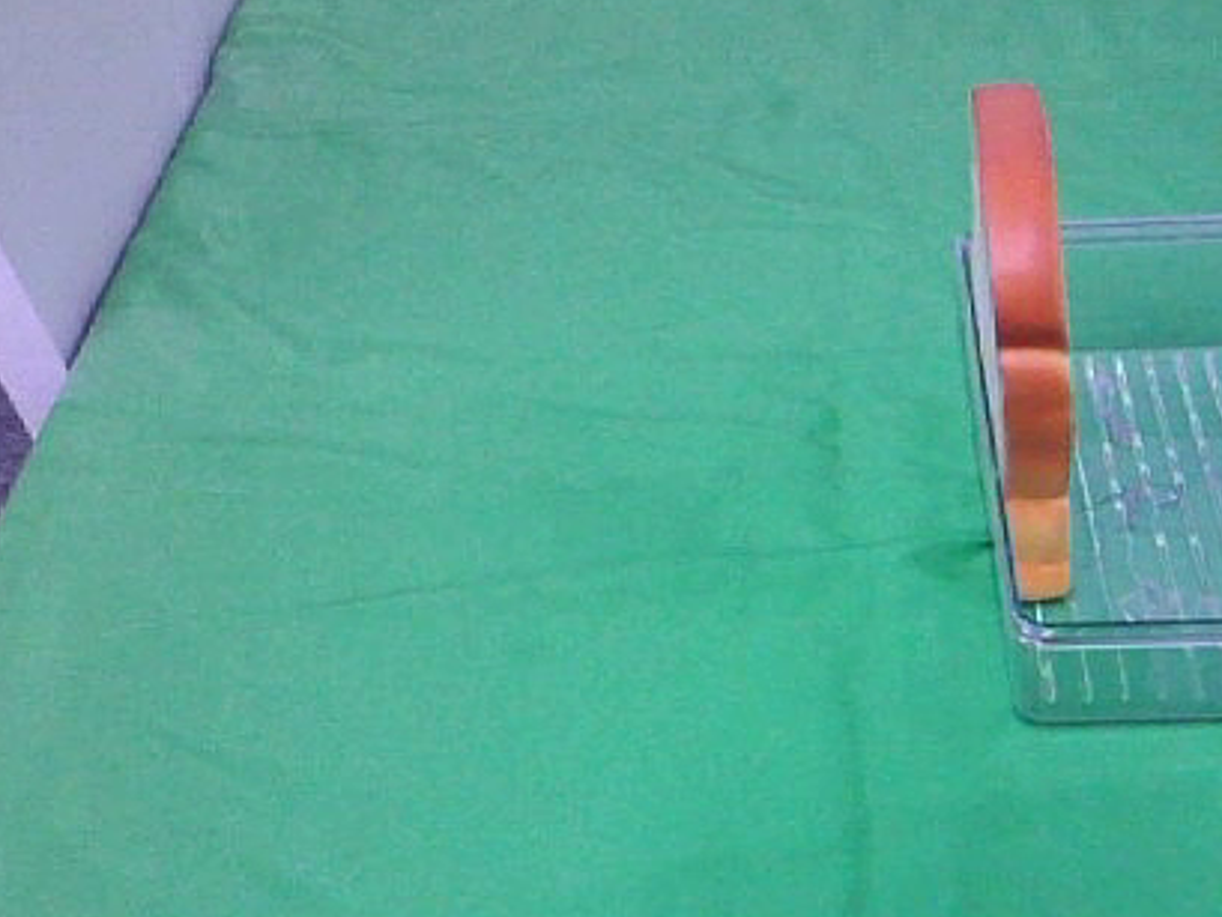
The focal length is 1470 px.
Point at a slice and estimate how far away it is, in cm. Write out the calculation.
Pixel: (1017, 198)
Edge pixels: (1005, 83), (1046, 599)
Apparent span = sqrt((1046 - 1005)**2 + (599 - 83)**2) = 518 px
True span ~ 15.2 cm
Depth = focal length * true span / apparent span = 1470 * 15.2 / 518 = 43.1 cm
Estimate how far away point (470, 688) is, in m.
0.46
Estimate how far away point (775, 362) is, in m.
0.56
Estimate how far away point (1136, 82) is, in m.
0.68
